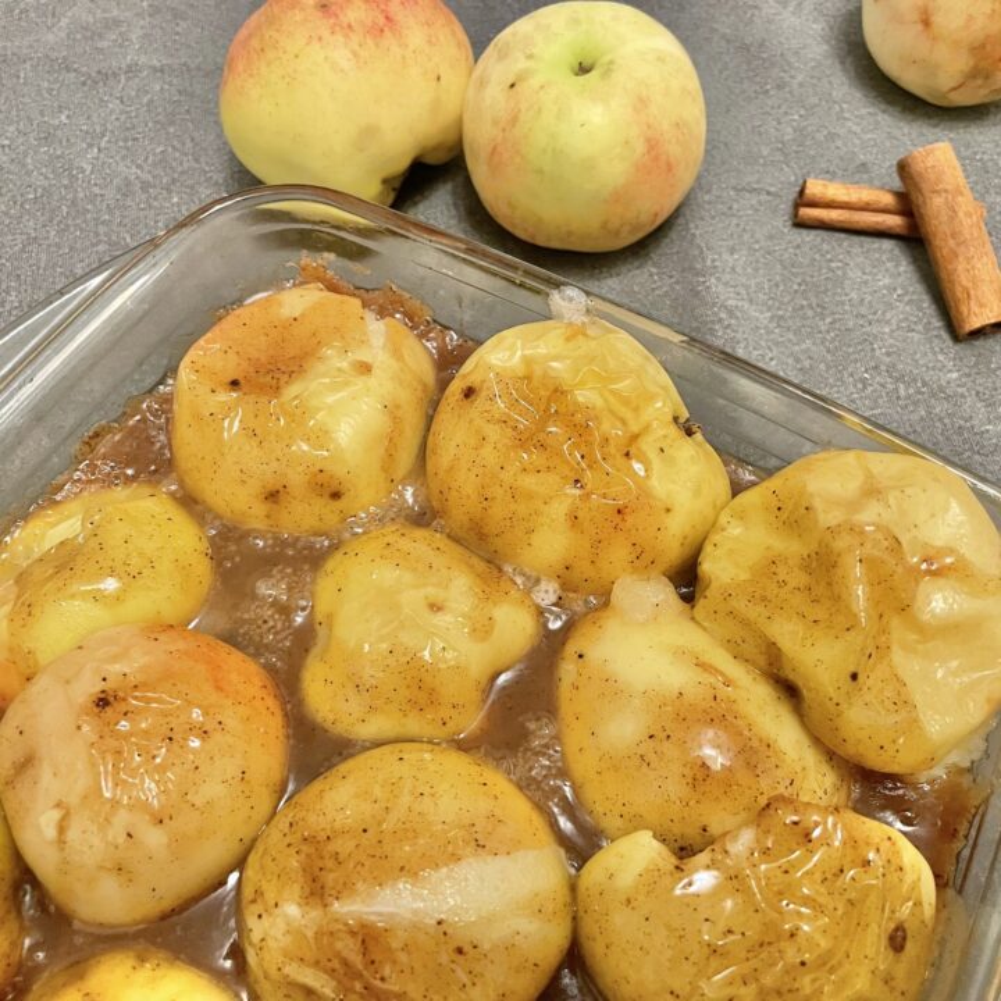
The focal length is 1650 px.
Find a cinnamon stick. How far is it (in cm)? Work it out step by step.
Location: (857, 221)
Opposite edges: (794, 214), (919, 231)
Apparent size = √((919 − 794)² + (231 − 214)²) = 126 px
True size ≈ 4.0 cm
Depth = focal length × true size ÷ apparent size = 1650 × 4.0 ÷ 126 = 52.4 cm
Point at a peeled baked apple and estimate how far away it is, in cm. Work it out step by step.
Location: (406, 886)
Opposite edges: (242, 897), (567, 872)
Apparent size = √((567 − 242)² + (897 − 872)²) = 326 px
True size ≈ 6.8 cm
Depth = focal length × true size ÷ apparent size = 1650 × 6.8 ÷ 326 = 34.4 cm
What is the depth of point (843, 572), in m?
0.361
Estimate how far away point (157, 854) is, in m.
0.348
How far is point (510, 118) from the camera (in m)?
0.472
